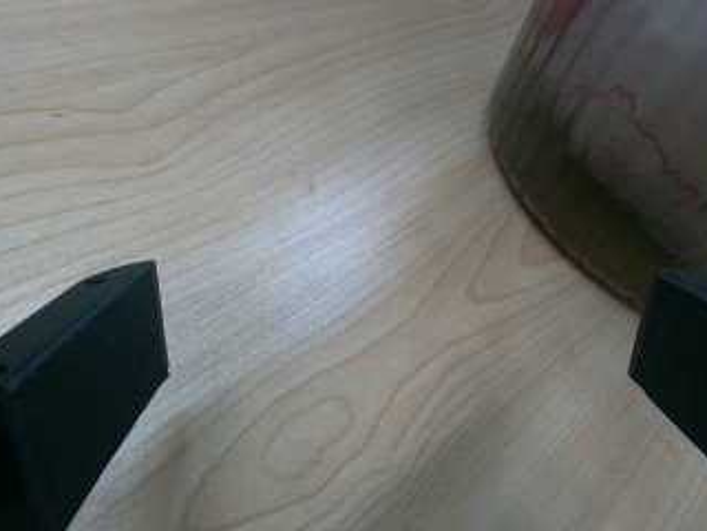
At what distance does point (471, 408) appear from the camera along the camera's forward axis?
12.7 cm

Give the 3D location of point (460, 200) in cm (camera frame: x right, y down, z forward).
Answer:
(3.8, -2.3, 17.2)

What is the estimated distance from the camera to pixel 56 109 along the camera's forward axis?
5.93 inches

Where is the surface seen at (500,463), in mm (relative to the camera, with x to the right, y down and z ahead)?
(37, 50, 120)

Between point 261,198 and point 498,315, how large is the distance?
0.08 metres

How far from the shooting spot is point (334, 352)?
0.13m

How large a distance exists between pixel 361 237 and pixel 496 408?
63 millimetres

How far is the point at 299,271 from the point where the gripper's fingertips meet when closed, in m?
0.04

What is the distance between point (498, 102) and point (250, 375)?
5.51 inches

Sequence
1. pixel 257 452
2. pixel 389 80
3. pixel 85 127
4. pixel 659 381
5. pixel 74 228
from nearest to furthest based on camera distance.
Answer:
pixel 659 381 → pixel 257 452 → pixel 74 228 → pixel 85 127 → pixel 389 80

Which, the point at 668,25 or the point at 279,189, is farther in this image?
the point at 279,189

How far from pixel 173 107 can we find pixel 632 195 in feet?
0.49

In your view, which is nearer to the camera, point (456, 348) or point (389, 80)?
point (456, 348)

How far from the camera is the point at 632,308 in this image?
0.534 feet

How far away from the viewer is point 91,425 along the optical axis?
0.220 feet

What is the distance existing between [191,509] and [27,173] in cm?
10.3

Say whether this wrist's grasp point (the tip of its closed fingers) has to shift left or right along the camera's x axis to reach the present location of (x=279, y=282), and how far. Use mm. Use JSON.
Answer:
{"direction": "left", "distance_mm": 30}

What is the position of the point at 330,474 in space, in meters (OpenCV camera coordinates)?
(-0.005, 0.047, 0.109)

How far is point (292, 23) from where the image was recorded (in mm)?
213

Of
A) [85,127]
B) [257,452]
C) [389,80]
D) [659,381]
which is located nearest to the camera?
[659,381]

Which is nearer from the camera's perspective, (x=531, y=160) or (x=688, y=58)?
(x=688, y=58)

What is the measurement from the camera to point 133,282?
0.08 meters

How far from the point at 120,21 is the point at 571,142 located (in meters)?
0.17

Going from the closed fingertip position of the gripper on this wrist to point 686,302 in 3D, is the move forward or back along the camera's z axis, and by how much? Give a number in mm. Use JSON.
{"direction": "back", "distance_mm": 38}

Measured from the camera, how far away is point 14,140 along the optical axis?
5.52 inches

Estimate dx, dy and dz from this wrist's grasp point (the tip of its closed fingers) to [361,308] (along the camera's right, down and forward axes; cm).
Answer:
(-0.7, 0.5, 2.2)

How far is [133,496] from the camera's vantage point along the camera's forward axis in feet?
0.32
